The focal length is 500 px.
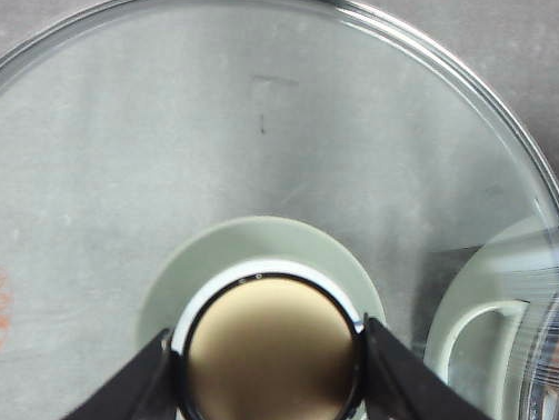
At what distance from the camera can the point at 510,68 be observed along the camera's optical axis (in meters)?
0.401

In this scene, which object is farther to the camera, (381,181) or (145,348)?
(381,181)

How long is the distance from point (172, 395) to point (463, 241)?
1.047 ft

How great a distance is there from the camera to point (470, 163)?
1.286 feet

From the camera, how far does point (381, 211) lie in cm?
38.4

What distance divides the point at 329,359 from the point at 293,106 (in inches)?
11.80

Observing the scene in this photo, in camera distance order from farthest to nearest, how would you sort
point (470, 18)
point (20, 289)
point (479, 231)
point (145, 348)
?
1. point (470, 18)
2. point (479, 231)
3. point (20, 289)
4. point (145, 348)

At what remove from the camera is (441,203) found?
38.7 cm

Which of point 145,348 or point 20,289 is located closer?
point 145,348

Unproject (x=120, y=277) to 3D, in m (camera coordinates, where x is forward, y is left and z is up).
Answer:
(0.363, 0.114, -0.048)

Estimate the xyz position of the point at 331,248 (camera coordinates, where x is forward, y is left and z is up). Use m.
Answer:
(0.301, -0.031, -0.023)

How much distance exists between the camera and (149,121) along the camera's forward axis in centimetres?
38.0

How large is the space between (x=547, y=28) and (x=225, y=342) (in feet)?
1.352

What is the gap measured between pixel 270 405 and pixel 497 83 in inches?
14.34

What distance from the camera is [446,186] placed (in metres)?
0.389

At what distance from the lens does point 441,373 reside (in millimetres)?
301

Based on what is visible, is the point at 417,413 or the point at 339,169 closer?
the point at 417,413

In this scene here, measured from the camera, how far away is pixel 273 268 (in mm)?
116

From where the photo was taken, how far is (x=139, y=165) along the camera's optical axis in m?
0.375

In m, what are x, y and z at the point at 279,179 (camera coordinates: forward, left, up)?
(0.381, 0.000, 0.023)

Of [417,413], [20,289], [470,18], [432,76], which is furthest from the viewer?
[470,18]

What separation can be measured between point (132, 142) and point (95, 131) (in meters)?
0.029

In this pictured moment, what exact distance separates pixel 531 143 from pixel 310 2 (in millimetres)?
92
